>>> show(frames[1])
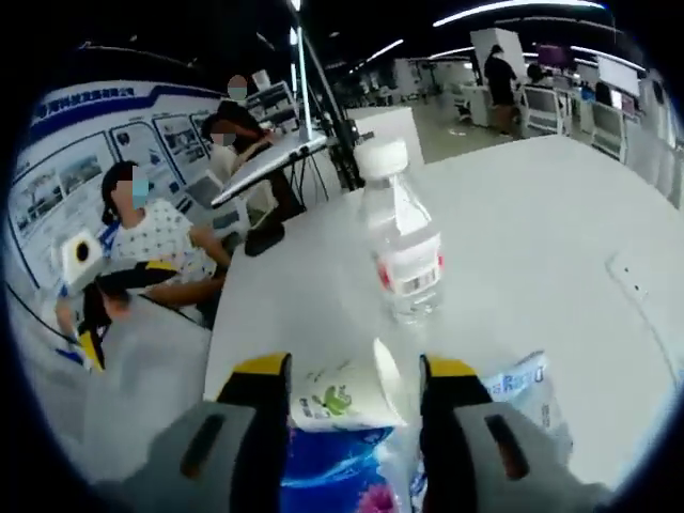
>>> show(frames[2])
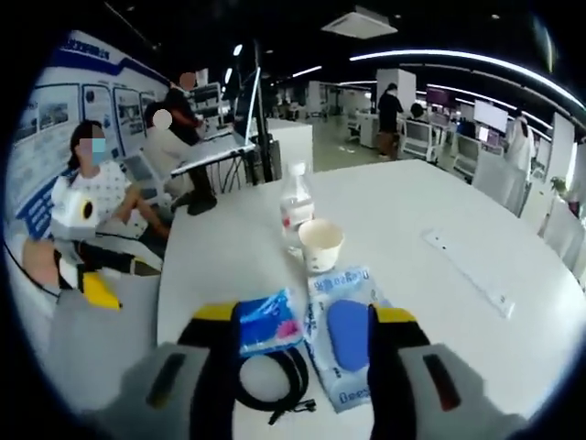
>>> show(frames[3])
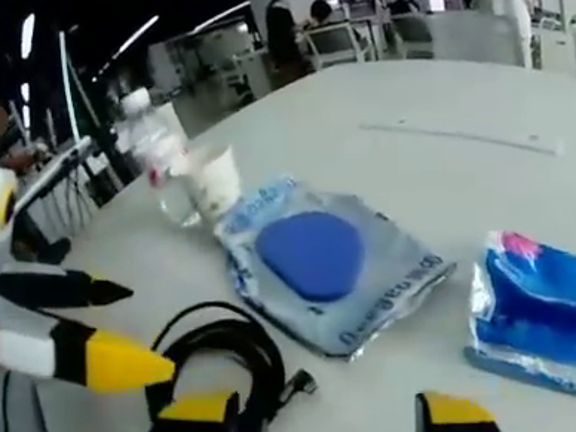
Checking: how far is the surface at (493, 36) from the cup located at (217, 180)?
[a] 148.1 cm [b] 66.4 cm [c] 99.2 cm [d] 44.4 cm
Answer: [a] 148.1 cm
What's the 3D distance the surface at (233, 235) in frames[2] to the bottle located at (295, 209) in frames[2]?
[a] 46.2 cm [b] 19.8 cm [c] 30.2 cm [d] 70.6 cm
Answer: [b] 19.8 cm
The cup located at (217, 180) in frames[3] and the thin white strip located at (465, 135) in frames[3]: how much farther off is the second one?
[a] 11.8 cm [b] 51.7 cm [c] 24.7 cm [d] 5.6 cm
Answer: [d] 5.6 cm
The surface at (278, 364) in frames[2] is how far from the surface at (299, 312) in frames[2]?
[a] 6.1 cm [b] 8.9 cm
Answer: [b] 8.9 cm
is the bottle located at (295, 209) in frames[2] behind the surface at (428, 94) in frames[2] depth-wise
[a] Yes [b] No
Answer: [b] No
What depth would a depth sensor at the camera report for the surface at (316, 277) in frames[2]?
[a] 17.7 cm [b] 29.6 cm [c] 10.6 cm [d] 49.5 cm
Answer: [b] 29.6 cm
